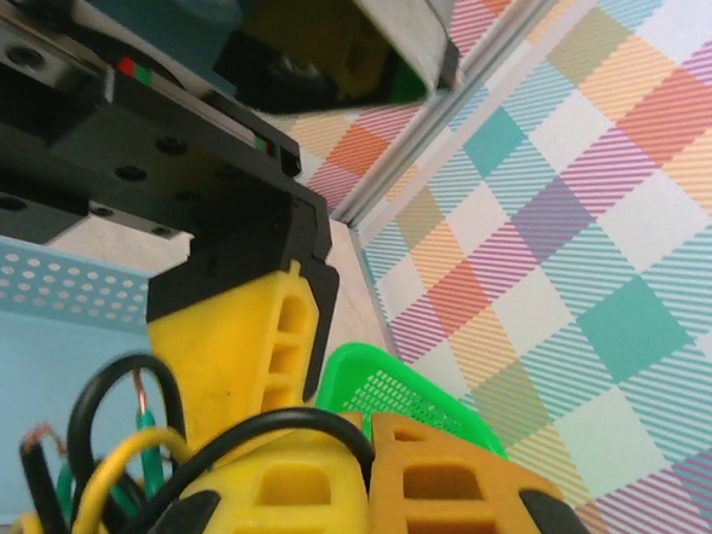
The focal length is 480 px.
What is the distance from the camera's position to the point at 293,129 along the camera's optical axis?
2.583 feet

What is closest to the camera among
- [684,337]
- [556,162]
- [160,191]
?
[160,191]

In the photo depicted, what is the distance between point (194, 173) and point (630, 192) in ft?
1.86

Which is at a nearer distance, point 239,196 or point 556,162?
point 239,196

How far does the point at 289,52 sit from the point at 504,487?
2.75 inches

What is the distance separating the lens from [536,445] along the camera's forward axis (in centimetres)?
56.0

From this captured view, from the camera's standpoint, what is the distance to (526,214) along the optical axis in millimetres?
650

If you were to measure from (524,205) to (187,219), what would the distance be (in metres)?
0.60

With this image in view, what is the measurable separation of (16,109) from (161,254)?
1.655 ft

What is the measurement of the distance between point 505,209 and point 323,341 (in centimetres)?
59.5

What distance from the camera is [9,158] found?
10.4 cm

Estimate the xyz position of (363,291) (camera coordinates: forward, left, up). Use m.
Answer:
(0.792, -0.012, -0.041)

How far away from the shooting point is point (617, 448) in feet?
1.61

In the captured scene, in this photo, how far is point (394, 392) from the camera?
565mm

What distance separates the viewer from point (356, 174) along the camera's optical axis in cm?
89.5

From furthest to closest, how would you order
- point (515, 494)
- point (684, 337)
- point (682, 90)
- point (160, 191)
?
point (682, 90) > point (684, 337) > point (160, 191) > point (515, 494)

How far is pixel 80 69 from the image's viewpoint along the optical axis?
93mm

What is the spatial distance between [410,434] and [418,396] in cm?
50.5

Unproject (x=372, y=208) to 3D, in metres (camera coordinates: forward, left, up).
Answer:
(0.925, -0.033, 0.114)

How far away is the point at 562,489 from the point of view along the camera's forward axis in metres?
0.52

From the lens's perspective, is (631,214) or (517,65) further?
(517,65)

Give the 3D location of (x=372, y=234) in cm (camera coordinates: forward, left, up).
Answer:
(90.4, -3.2, 6.1)

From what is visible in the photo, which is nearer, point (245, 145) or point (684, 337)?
point (245, 145)
